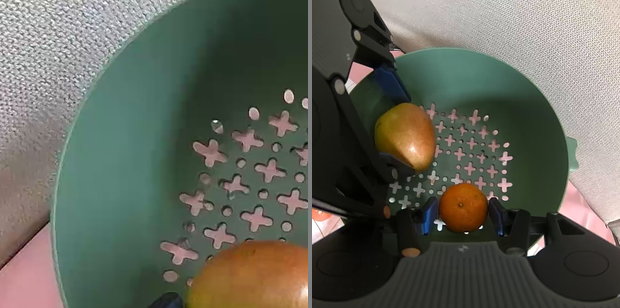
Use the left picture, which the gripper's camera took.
distance from camera to the green colander seen at <175, 63>?
(1) 63 centimeters
(2) 34 centimeters
(3) 10 centimeters
(4) 18 centimeters
(4)
The point at <166, 17> is how far from the camera?
(1) 17 centimeters
(2) 8 centimeters
(1)
How far does the camera sit from the point at <72, 38>?
(1) 20 centimeters
(2) 38 centimeters
(1)
